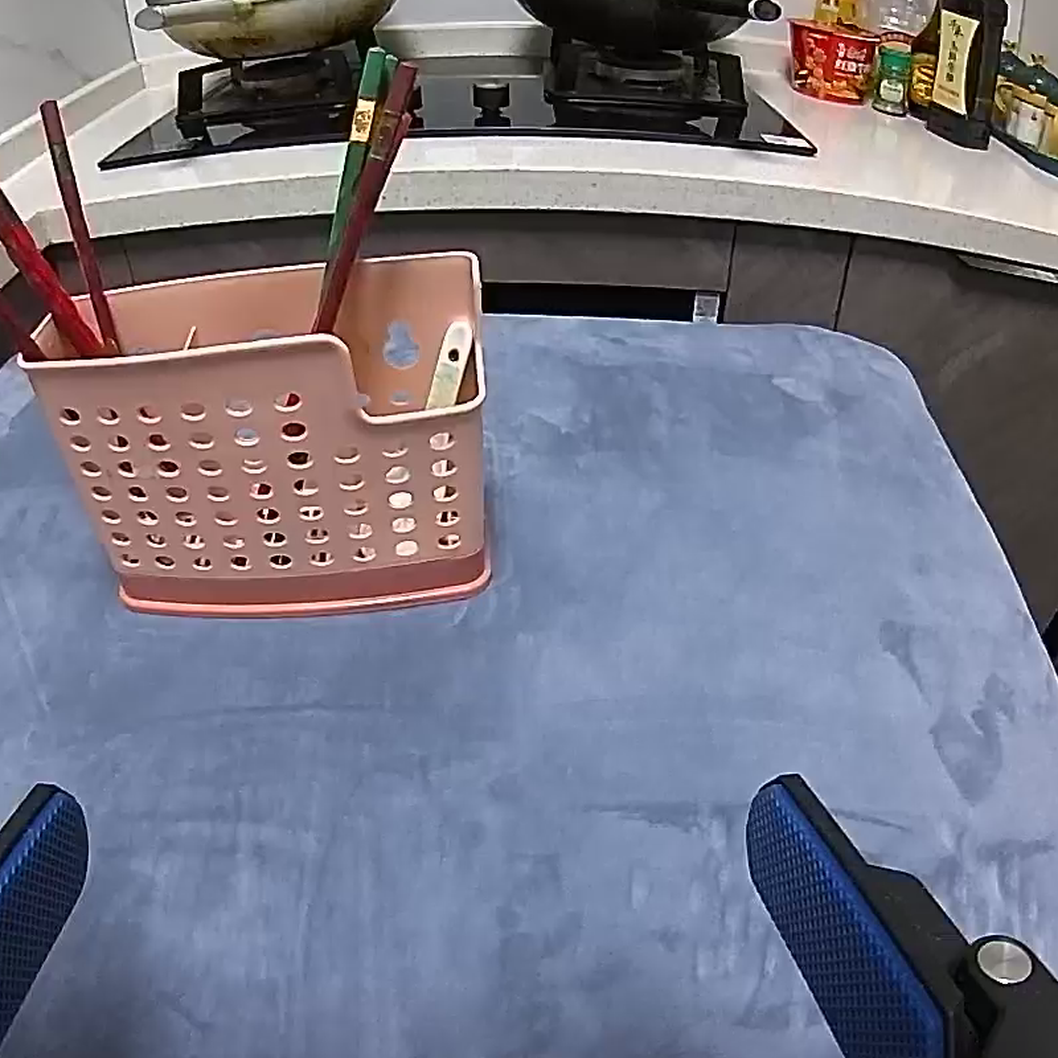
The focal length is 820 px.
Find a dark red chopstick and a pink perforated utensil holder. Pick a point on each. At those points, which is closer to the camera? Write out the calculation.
Dark red chopstick: pixel (396, 121), depth ≈ 26.9 cm
Pink perforated utensil holder: pixel (263, 467), depth ≈ 32.7 cm
Comparison: 26.9 < 32.7
Closer to the camera: dark red chopstick
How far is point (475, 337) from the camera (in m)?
0.339
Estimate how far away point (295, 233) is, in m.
0.728
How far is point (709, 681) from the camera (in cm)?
34.2
